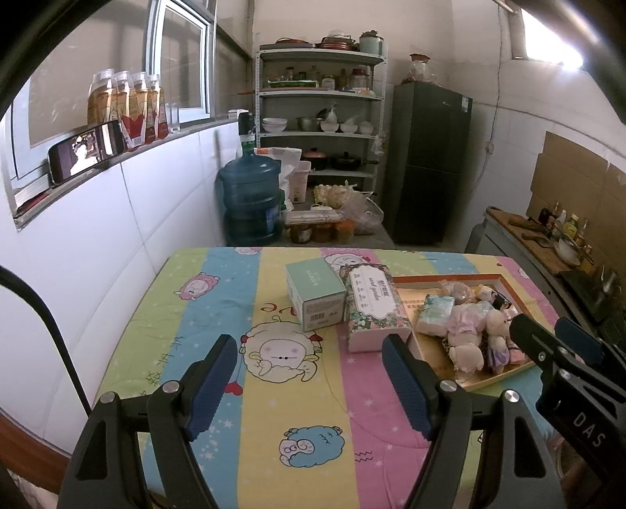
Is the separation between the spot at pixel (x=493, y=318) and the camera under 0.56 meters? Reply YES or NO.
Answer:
YES
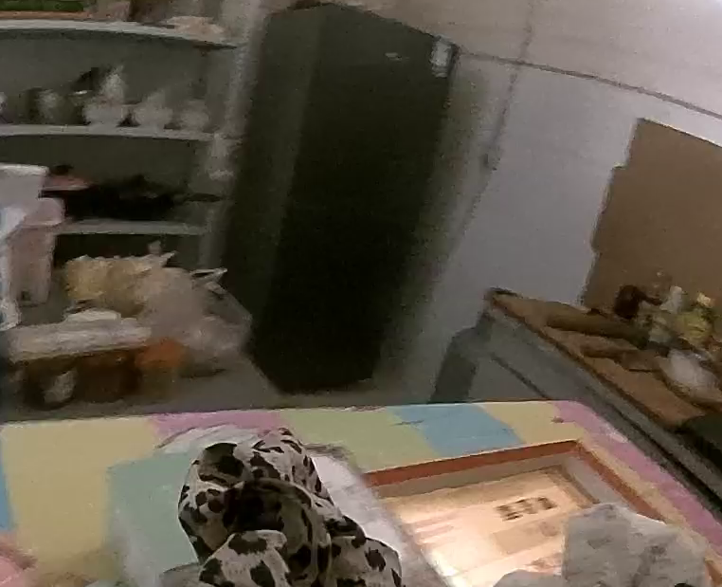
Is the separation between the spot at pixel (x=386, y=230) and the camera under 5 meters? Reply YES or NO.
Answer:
YES
